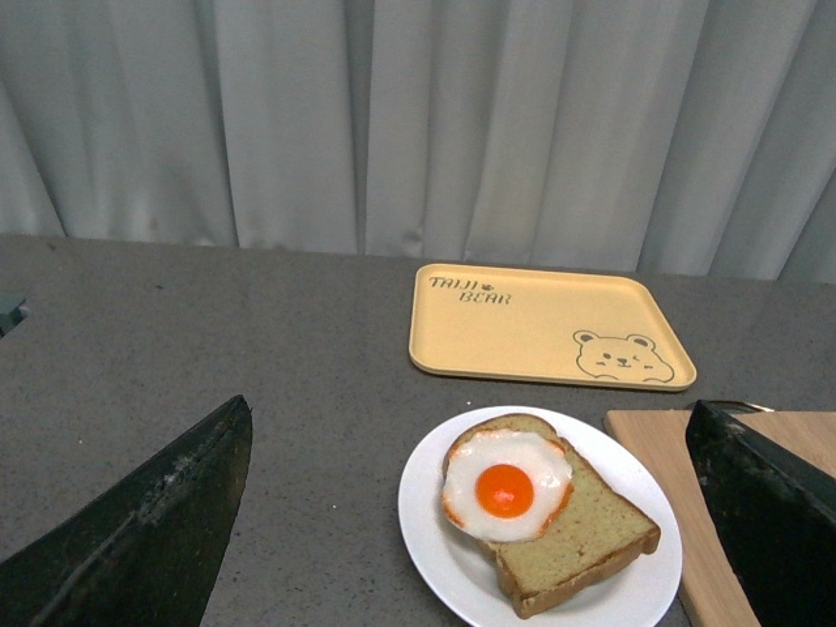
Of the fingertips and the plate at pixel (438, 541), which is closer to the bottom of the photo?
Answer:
The plate at pixel (438, 541).
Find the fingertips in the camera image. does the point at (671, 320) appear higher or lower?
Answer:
Higher.
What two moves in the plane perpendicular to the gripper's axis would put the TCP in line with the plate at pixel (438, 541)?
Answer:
Right: 0.004 meters, down: 0.244 meters.
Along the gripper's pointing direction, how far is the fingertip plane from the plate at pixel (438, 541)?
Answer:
0.156 meters.
